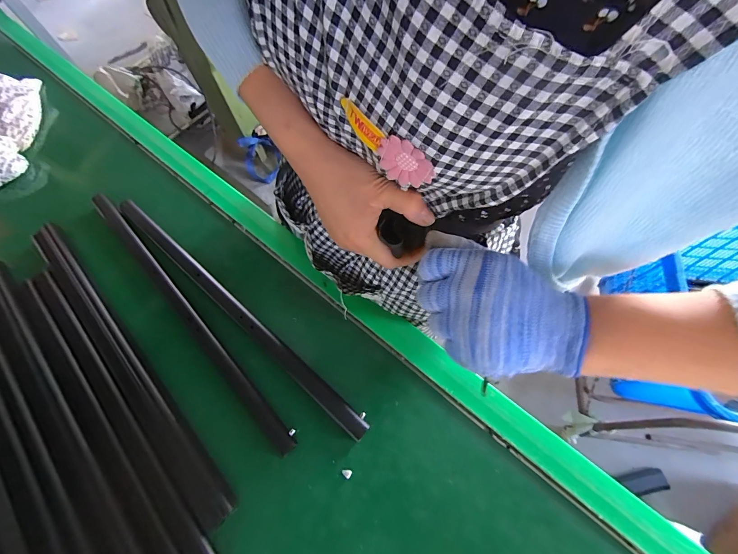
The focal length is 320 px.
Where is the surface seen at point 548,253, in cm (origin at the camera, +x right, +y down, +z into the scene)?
(13.7, -1.8, 24.2)

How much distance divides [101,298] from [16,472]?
0.704ft

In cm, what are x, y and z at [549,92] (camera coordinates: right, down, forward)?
(8.2, -8.3, 14.4)

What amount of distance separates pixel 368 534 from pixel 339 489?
52 mm

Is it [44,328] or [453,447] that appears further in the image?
[44,328]

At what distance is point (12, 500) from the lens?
36.3cm

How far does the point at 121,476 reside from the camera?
0.38 metres

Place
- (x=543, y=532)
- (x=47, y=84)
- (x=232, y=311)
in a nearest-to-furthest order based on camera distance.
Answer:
1. (x=543, y=532)
2. (x=232, y=311)
3. (x=47, y=84)

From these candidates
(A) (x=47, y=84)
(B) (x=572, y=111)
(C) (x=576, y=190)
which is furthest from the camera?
(A) (x=47, y=84)

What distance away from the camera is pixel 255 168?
143.3 centimetres

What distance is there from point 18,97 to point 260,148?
32.62 inches

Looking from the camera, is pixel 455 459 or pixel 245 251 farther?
pixel 245 251

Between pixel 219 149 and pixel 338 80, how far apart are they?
1510mm

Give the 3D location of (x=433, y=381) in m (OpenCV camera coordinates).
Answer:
(0.081, 0.131, 0.399)

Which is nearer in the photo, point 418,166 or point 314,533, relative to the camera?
point 418,166

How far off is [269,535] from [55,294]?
44.0 cm

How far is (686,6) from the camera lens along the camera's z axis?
0.11 metres

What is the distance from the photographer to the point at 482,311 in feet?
0.69

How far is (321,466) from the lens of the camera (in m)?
0.37

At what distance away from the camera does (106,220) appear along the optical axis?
0.51 metres

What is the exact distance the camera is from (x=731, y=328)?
0.612 feet

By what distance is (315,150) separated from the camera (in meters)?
0.26

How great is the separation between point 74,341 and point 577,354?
57.5 cm
